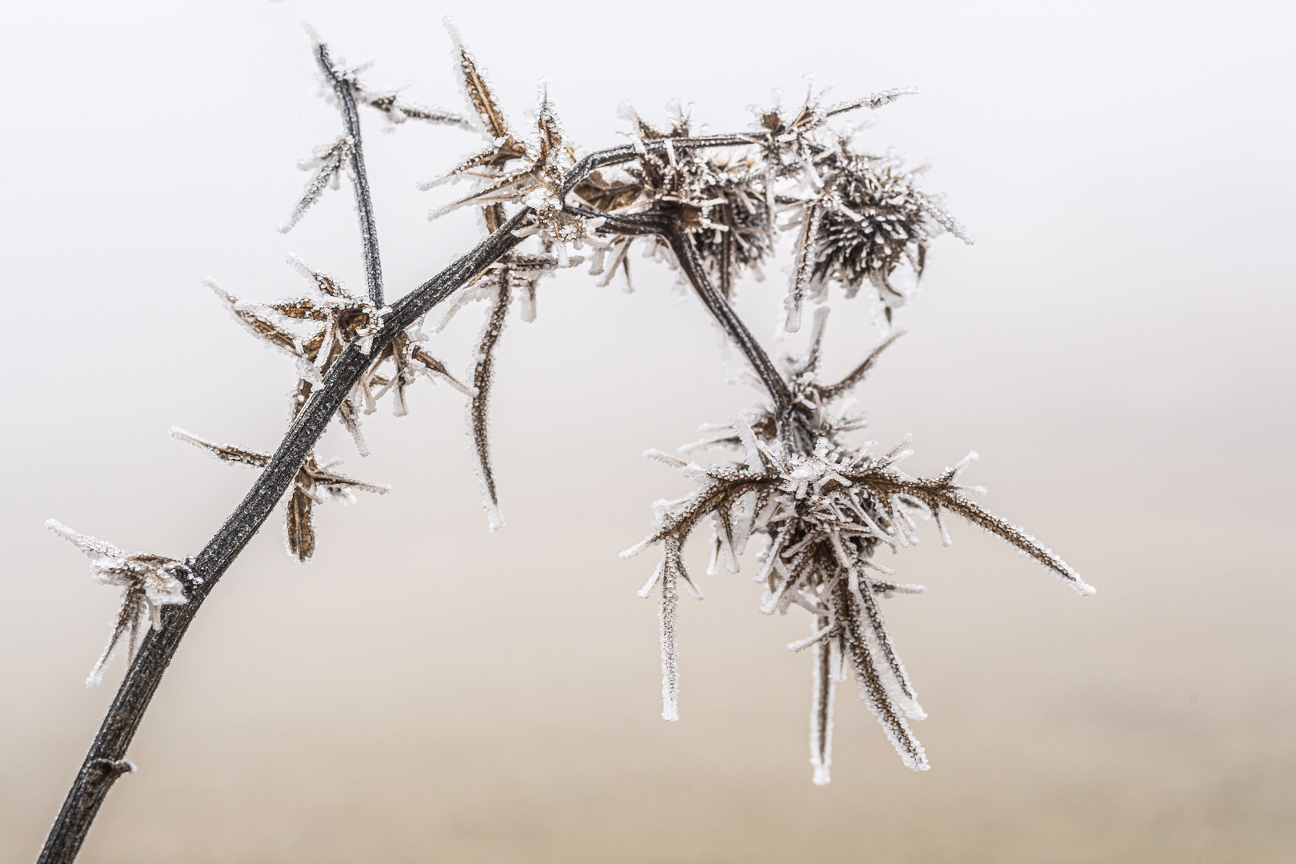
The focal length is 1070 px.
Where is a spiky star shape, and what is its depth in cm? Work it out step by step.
Pixel: (821, 546)
Edge pixels: (743, 418), (926, 767)
Apparent size = sqrt((926 - 743)**2 + (767 - 418)**2) = 394 px
True size ~ 5.4 cm
Depth = focal length * true size / apparent size = 1070 * 5.4 / 394 = 14.7 cm
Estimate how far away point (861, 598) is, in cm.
14.7
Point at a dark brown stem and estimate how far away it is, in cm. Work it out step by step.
Pixel: (357, 173)
Edge pixels: (323, 43), (380, 307)
Apparent size = sqrt((380 - 323)**2 + (307 - 43)**2) = 270 px
True size ~ 3.5 cm
Depth = focal length * true size / apparent size = 1070 * 3.5 / 270 = 13.9 cm
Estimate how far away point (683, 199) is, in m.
0.146
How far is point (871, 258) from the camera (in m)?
0.151
